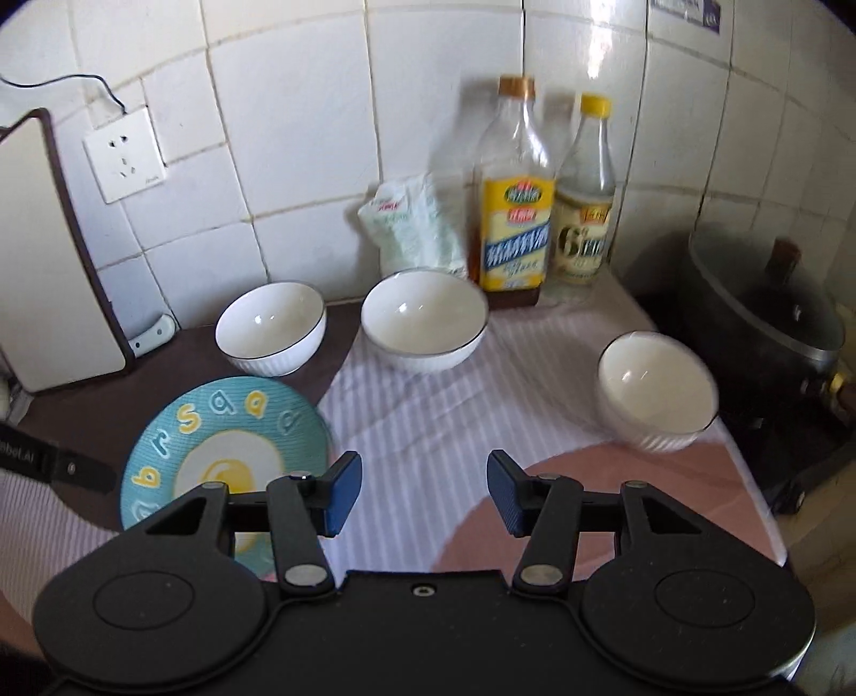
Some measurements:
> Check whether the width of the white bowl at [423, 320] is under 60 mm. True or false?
false
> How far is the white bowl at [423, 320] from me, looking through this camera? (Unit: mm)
I'd estimate 400 mm.
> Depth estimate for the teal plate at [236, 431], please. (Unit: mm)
Roughly 338 mm from the viewpoint.
